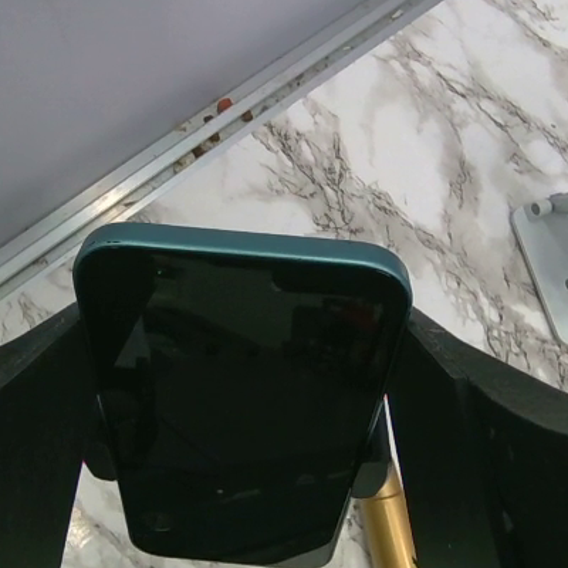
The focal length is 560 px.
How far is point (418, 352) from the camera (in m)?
0.11
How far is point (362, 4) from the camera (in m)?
0.48
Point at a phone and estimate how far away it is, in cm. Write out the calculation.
Position in the image: (243, 348)
Endpoints: (98, 385), (378, 410)
Apparent size = √((378 − 98)² + (410 − 385)²) = 281 px
Real size ≈ 6.9 cm
Depth = focal length × real size ÷ apparent size = 560 × 6.9 ÷ 281 = 13.8 cm
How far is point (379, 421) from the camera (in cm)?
15.1
